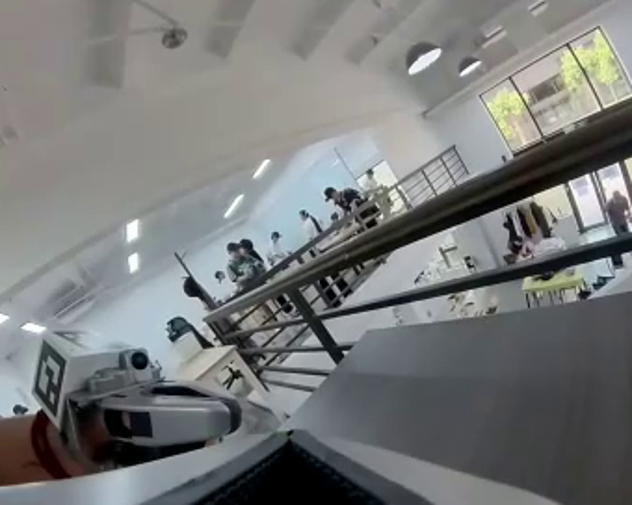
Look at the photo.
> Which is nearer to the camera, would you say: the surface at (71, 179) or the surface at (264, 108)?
surface at (71, 179)
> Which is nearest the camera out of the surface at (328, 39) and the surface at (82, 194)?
surface at (82, 194)
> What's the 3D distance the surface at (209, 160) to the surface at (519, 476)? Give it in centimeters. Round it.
320
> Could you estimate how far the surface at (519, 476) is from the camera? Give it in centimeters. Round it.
30
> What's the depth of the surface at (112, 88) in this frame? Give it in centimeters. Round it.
228
